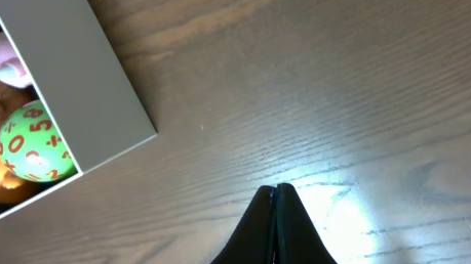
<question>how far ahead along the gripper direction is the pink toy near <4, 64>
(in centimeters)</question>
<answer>About 20 cm, forward only.</answer>
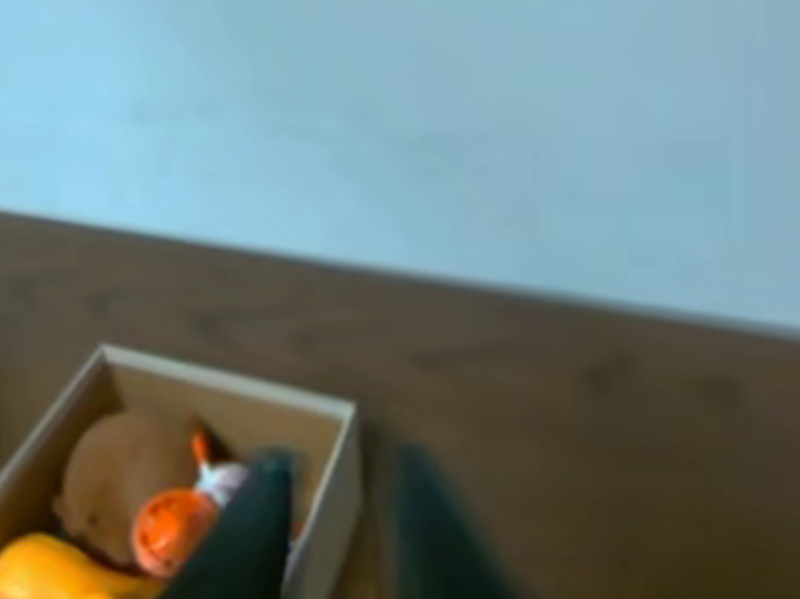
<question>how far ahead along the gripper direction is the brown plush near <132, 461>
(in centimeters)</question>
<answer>About 32 cm, forward only.</answer>
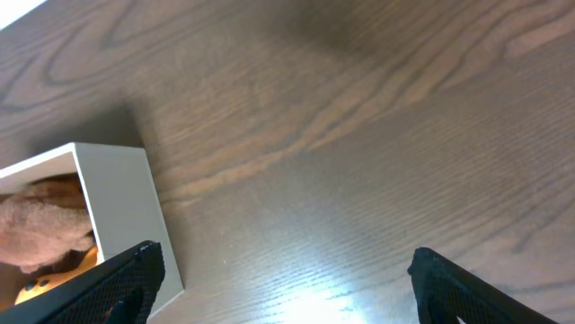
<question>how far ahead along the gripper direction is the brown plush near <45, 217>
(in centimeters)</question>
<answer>About 19 cm, forward only.</answer>
